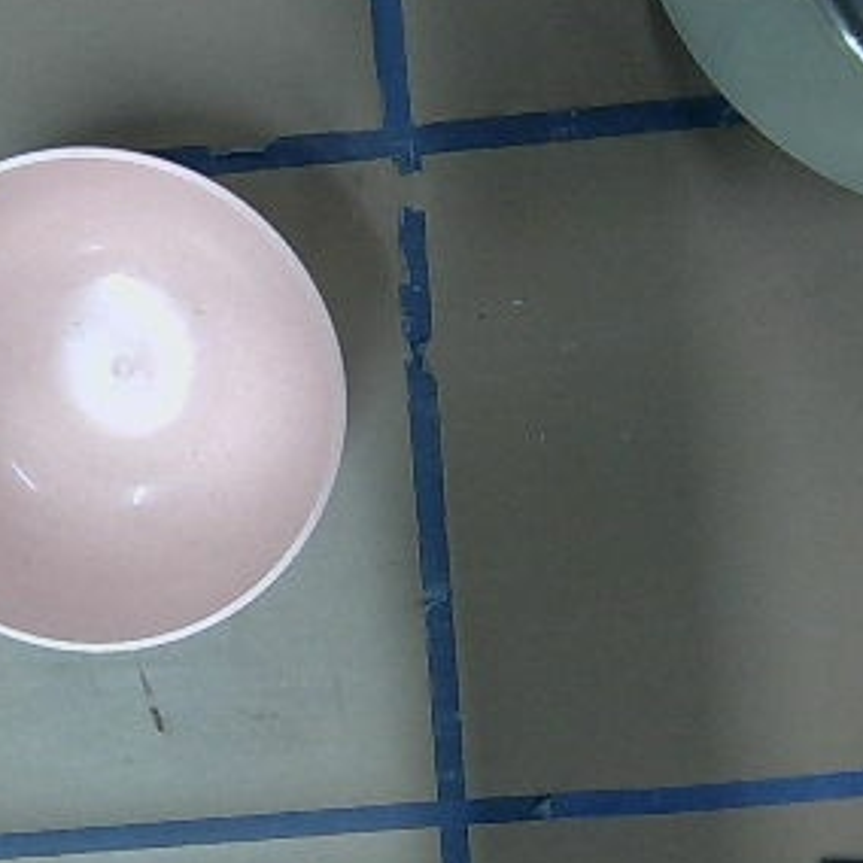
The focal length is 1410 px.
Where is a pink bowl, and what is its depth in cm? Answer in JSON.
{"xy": [89, 363], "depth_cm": 46.6}
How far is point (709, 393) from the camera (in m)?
0.469
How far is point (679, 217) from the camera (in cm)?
45.8
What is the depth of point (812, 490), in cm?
47.5
